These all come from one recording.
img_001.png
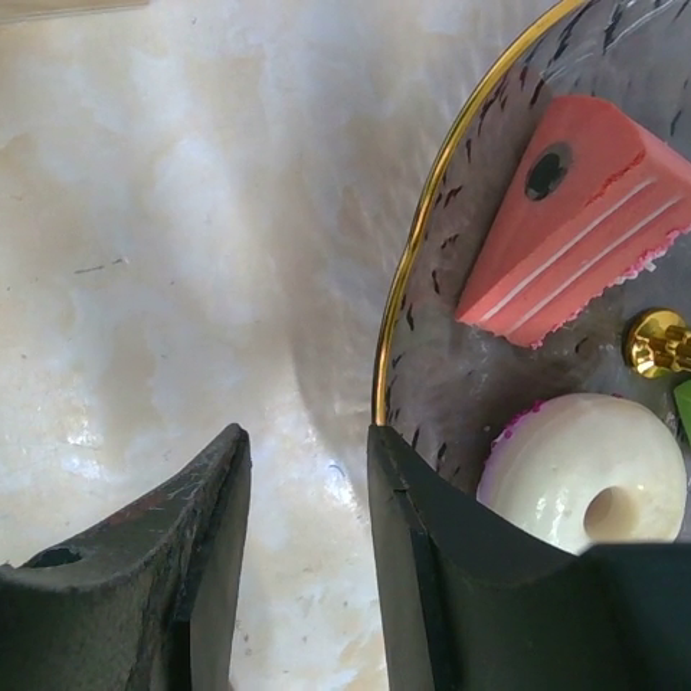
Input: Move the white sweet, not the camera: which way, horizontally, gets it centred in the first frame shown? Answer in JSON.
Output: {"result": "left"}
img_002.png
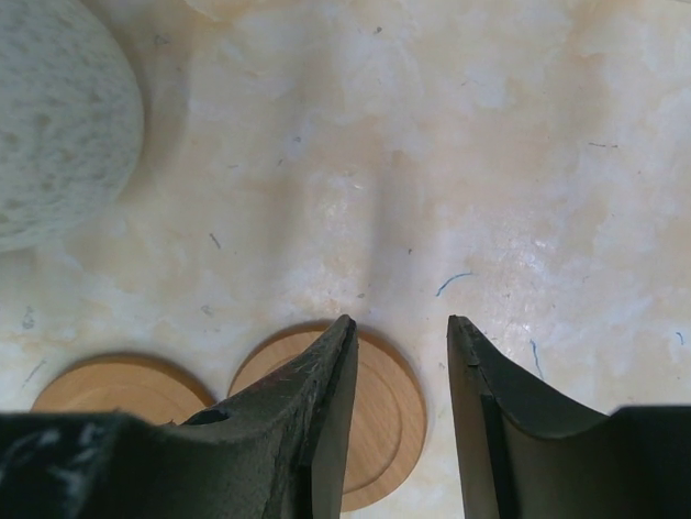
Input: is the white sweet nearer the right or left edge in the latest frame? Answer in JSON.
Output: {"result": "left"}
